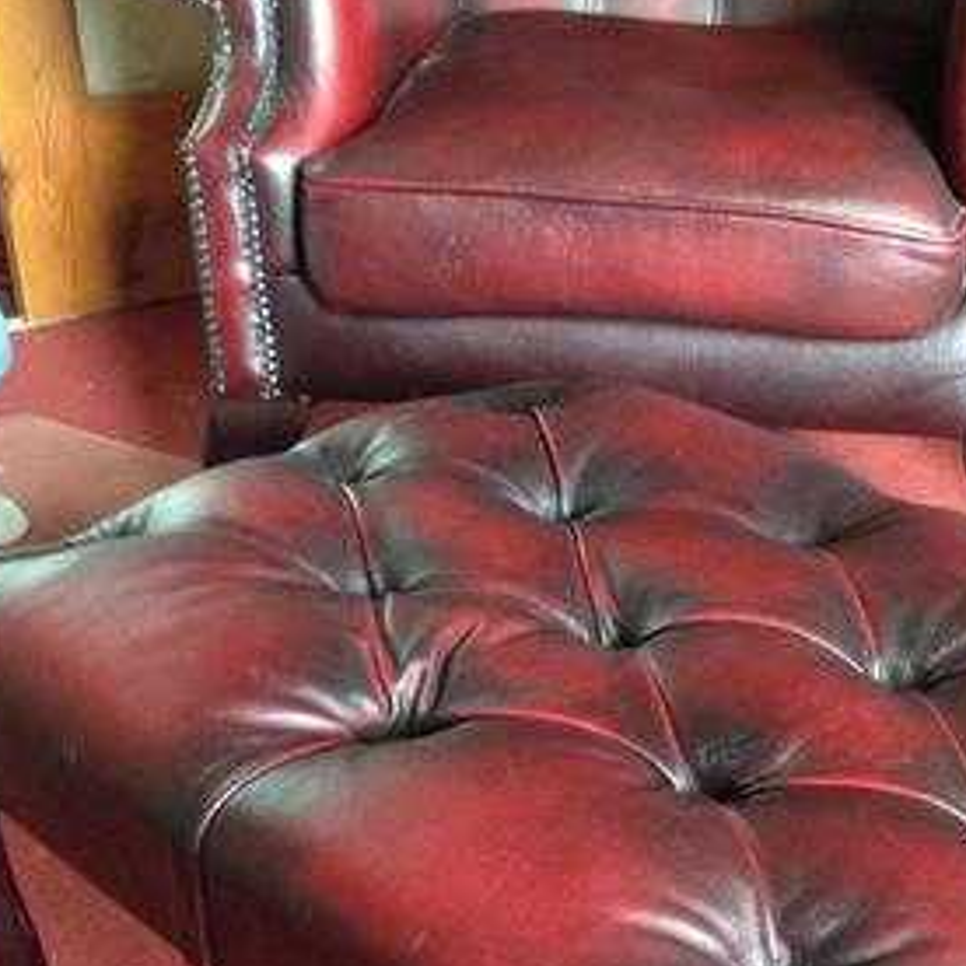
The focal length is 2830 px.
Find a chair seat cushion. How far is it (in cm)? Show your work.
Position in the image: (638, 183)
Opposite edges: (309, 169), (960, 211)
Span in the image = √((960 − 309)² + (211 − 169)²) = 652 px
True span ≈ 50.5 cm
Distance from the camera = focal length × true span / span in the image = 2830 × 50.5 / 652 = 219.2 cm
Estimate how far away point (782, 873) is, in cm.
152.2
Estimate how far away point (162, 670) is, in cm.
163.4
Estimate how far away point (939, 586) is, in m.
1.729
